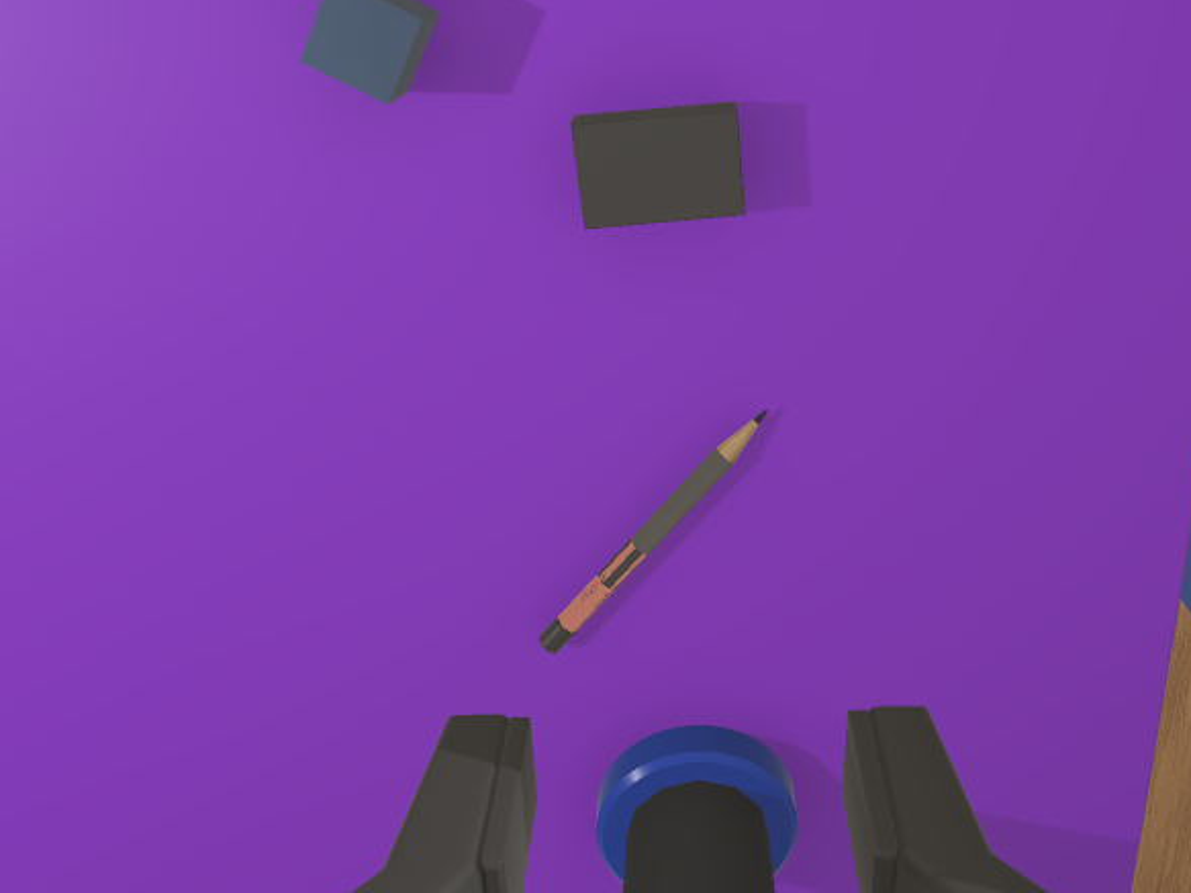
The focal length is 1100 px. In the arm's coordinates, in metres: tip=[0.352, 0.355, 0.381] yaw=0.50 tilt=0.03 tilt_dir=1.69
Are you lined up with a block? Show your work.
Block: pixel (658, 164)
Where the gripper would land: (674, 165)
Error right in the picture ≈ -0.005 m
Error up in the picture ≈ 0.001 m
Picture right, in the arm's axes = (cos(yaw), sin(yaw)) = (cos(0.50), sin(0.50)) = (0.878, 0.479)
Picture up, in the arm's axes = (-sin(yaw), cos(yaw)) = (-0.479, 0.878)
Move = error right · picture right + error up · picture up = -0.005 · (0.878, 0.479) + 0.001 · (-0.479, 0.878) = (-0.005, -0.002) m
Target = tip + move = (0.352, 0.355) + (-0.005, -0.002) = (0.347, 0.353) m
Length of the move = √((-0.005)² + (-0.002)²) = 0.005 m
Lined up (within 0.02 m)? 0.005 < 0.02, so yes
